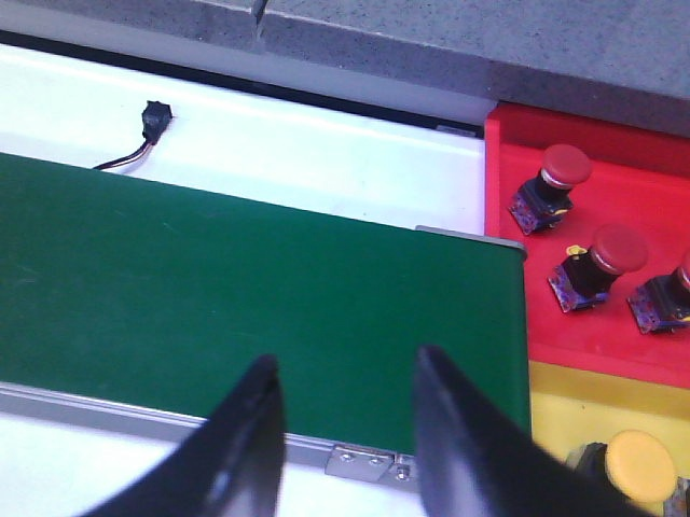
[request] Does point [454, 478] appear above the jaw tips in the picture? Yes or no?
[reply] No.
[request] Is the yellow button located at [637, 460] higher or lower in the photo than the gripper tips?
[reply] In the photo, the yellow button located at [637, 460] appears lower than the gripper tips.
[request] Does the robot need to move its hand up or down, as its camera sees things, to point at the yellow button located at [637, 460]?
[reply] Down, in its own frame.
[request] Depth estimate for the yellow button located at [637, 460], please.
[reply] About 28.7 centimeters.
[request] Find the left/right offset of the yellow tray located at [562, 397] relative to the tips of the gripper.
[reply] 15.2 centimeters to the right.
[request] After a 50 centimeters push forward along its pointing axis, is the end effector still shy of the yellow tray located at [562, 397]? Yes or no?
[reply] no
